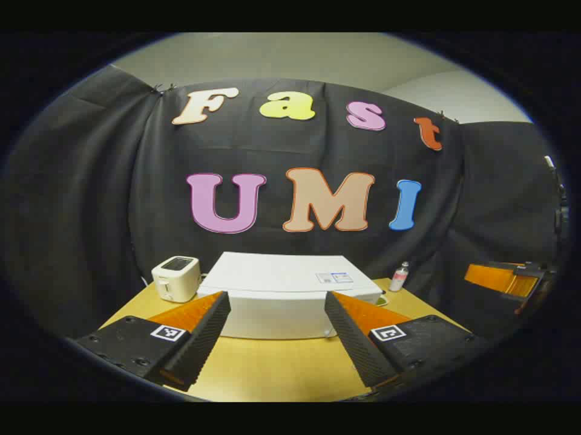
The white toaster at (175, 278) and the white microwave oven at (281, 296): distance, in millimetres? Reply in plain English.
The white toaster at (175, 278) and the white microwave oven at (281, 296) sit about 379 mm from each other.
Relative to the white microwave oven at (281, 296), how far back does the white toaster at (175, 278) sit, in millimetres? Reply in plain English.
The distance from the camera to the white toaster at (175, 278) exceeds that to the white microwave oven at (281, 296) by 147 mm.
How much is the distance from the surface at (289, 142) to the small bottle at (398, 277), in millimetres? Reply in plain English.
The surface at (289, 142) and the small bottle at (398, 277) are 769 mm apart.
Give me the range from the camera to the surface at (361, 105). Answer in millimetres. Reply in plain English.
In camera coordinates, the surface at (361, 105) has a depth of 685 mm.
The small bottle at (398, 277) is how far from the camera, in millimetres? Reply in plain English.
The small bottle at (398, 277) is at a depth of 705 mm.
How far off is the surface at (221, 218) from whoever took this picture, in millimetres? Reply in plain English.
The surface at (221, 218) appears at a camera distance of 699 mm.
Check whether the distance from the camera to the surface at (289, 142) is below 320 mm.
No
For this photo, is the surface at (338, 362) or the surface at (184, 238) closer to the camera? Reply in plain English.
Of the surface at (338, 362) and the surface at (184, 238), the one in front from the camera's view is the surface at (338, 362).
